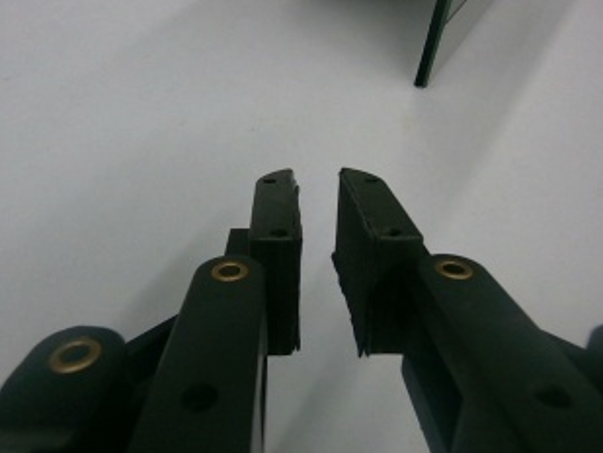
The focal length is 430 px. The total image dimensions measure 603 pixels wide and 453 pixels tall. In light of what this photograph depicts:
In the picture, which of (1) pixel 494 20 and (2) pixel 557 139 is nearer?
(2) pixel 557 139

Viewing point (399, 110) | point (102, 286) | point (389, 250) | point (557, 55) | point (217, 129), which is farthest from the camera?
point (557, 55)

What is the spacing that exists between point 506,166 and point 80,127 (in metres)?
0.164

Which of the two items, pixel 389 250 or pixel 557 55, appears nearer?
pixel 389 250

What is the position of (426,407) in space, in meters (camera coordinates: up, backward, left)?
(-0.031, -0.073, -0.021)

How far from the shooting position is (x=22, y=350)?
10.6cm

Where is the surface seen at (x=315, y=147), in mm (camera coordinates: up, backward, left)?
(30, -160, -5)

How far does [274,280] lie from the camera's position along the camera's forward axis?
0.267ft

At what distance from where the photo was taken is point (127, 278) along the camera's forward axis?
0.121 metres

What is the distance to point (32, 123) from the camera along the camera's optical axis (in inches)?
5.48

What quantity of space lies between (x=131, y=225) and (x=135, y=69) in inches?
2.69

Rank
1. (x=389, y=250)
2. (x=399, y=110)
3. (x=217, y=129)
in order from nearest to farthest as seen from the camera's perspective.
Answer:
(x=389, y=250)
(x=217, y=129)
(x=399, y=110)

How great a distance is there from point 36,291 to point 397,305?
0.097m

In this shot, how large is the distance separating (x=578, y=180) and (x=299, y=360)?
14.5 cm

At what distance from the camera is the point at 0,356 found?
105mm

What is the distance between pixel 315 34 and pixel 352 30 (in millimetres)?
19

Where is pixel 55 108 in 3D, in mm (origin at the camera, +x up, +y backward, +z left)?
(41, -144, 86)

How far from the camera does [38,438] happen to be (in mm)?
46

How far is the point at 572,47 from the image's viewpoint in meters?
0.228

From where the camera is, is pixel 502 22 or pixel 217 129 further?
pixel 502 22

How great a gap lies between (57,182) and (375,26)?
6.15 inches

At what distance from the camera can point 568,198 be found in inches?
6.90

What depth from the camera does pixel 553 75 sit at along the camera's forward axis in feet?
0.699
